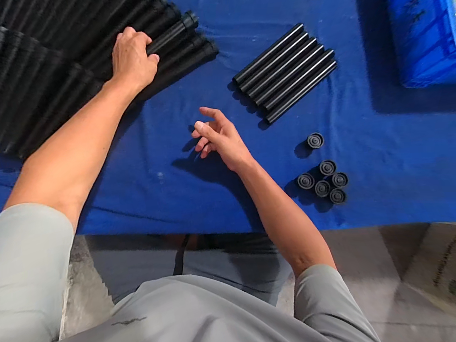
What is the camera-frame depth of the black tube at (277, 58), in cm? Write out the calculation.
Edges: (238, 86), (304, 30)
Real size parallel to the image plane ≈ 21.3 cm
Apparent size = √((304 − 238)² + (86 − 30)²) = 87 px
Focal length ≈ 190 px
Distance from the camera = focal length × real size / apparent size = 190 × 21.3 / 87 = 46.5 cm
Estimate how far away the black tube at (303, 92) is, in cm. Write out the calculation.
Edges: (266, 122), (335, 61)
Real size parallel to the image plane ≈ 22.2 cm
Apparent size = √((335 − 266)² + (122 − 61)²) = 92 px
Distance from the camera = focal length × real size / apparent size = 190 × 22.2 / 92 = 45.8 cm
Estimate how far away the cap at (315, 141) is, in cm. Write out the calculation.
Edges: (306, 140), (324, 140)
Real size parallel to the image plane ≈ 4.2 cm
Apparent size = 324 − 306 = 18 px
Distance from the camera = focal length × real size / apparent size = 190 × 4.2 / 18 = 44.3 cm
